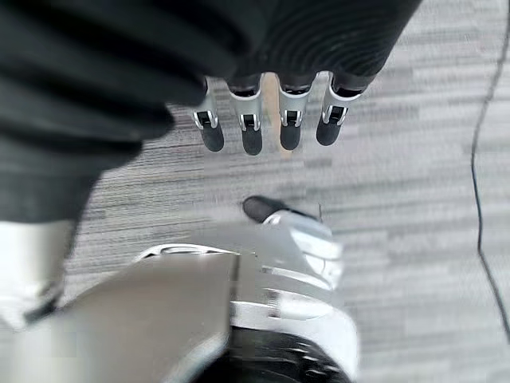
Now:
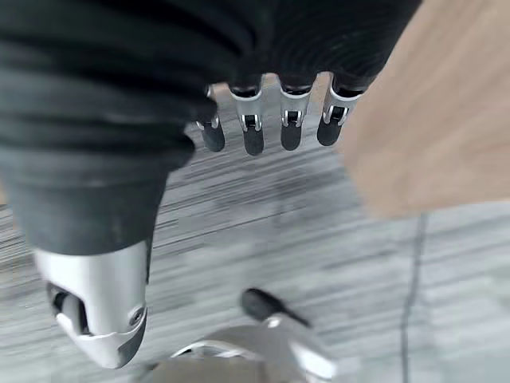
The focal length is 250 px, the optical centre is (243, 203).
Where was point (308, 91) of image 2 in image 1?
on the gripper
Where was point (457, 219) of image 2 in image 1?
[367, 164]
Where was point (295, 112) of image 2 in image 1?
on the gripper
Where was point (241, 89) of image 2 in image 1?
on the gripper
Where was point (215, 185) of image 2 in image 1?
hidden
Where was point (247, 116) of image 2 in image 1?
on the gripper
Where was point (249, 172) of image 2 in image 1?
hidden
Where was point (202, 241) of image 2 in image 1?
hidden
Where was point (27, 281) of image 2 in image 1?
out of view
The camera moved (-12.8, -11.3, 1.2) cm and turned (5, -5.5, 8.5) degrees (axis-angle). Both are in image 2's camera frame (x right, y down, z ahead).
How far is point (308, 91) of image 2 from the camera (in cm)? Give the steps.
Match in image 1: it moves with the camera, so can't triangulate
Depth: about 13.2 cm
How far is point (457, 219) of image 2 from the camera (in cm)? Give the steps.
Match in image 1: (367, 164)
Lens distortion: small
Without the rotation = (367, 164) rotated by (-5, 5.5, -8.5) degrees = (391, 164)
Shift in x = 391 - 457 = -66 px
Pixels from centre = 391 - 243 = 148 px
Depth = (focal length * move right - pixels from centre * move ahead) / shift = (250 * (-12.8) - 148 * 1.2) / (-66) = (-3200 - 177.6) / (-66) = -3377.6 / (-66) = 51.2 cm
